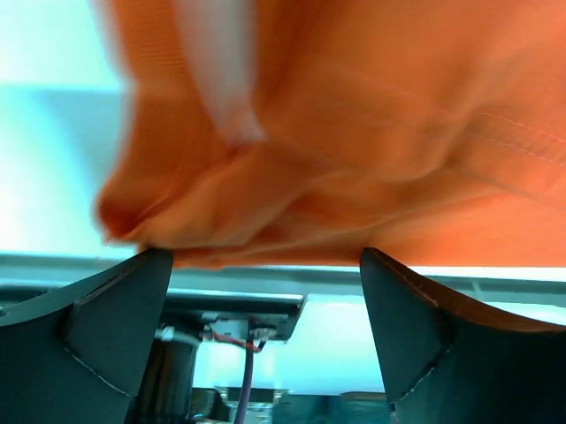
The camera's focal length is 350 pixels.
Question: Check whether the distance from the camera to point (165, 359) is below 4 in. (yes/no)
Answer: no

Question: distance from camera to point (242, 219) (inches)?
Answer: approx. 4.8 in

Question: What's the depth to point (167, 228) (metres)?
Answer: approx. 0.125 m

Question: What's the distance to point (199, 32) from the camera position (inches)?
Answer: approx. 3.1 in

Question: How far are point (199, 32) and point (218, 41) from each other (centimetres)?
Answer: approx. 0.5 cm

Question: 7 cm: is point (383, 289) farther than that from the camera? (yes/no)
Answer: yes

